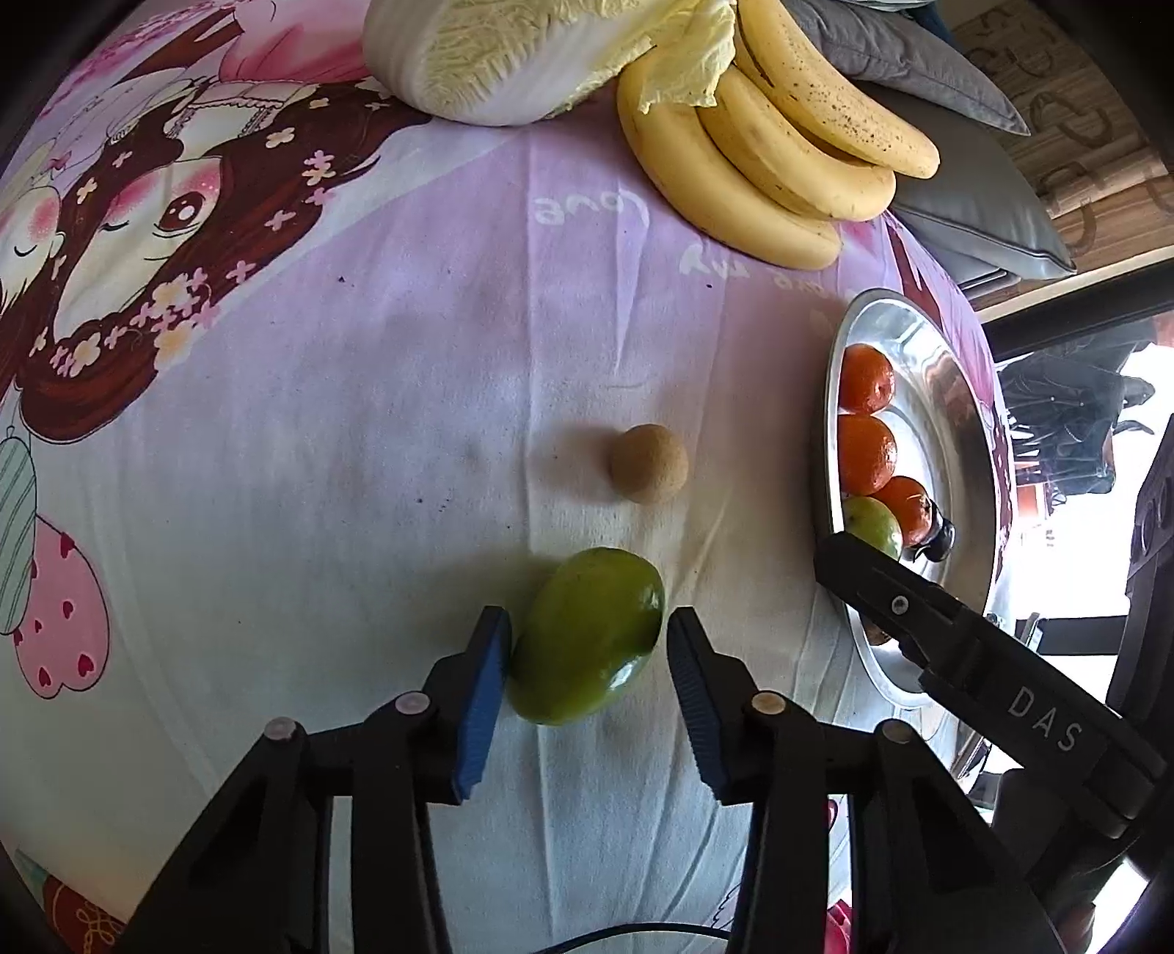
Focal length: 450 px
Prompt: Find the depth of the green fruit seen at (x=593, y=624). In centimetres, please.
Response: 11.3 centimetres

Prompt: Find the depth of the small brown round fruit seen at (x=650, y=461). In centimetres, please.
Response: 13.9 centimetres

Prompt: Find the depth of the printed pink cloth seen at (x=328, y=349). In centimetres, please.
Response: 11.5 centimetres

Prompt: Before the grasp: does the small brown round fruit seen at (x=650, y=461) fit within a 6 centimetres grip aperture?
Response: yes

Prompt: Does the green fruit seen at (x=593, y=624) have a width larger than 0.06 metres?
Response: no

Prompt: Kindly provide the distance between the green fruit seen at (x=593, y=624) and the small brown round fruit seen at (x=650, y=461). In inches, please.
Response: 2.1 inches

